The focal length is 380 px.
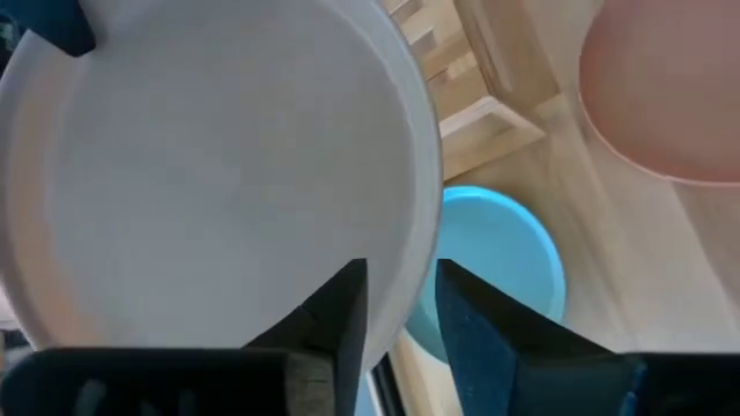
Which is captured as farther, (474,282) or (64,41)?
(64,41)

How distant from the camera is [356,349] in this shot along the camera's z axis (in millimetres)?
79

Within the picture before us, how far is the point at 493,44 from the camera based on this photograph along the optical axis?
37.0 centimetres

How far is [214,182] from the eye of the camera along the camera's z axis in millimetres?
165

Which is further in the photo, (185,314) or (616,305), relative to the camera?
(616,305)

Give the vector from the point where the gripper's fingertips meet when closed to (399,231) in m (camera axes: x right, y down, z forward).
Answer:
(0.000, -0.011, 0.034)

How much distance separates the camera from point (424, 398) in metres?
0.425

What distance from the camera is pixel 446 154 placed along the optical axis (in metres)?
0.401

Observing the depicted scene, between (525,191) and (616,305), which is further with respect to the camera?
(525,191)

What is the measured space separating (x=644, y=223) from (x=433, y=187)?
0.259 m

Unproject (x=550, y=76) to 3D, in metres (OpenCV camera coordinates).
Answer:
(0.163, -0.123, 0.340)

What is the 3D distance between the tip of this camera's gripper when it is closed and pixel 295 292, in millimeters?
65

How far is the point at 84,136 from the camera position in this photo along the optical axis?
16.4cm

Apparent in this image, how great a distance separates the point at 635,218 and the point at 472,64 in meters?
0.205

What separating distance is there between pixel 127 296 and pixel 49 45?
10.9cm

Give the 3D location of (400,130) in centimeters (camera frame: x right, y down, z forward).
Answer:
(1.1, -3.1, 14.3)

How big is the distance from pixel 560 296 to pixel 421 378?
188 millimetres

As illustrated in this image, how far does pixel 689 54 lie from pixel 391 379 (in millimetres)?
421

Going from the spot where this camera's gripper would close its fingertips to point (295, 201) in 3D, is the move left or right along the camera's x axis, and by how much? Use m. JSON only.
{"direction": "left", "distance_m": 0.043}

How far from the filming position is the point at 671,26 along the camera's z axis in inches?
11.32

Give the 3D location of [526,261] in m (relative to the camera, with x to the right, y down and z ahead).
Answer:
(0.146, 0.048, 0.354)

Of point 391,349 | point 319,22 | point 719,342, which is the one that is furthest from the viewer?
point 391,349

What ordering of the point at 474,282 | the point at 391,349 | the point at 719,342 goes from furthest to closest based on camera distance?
the point at 391,349, the point at 719,342, the point at 474,282

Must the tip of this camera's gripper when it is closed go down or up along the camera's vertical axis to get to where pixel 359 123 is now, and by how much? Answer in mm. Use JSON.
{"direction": "up", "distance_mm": 54}

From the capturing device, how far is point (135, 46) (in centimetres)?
15.9

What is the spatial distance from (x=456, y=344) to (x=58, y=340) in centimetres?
16.6

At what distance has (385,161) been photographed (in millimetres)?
146
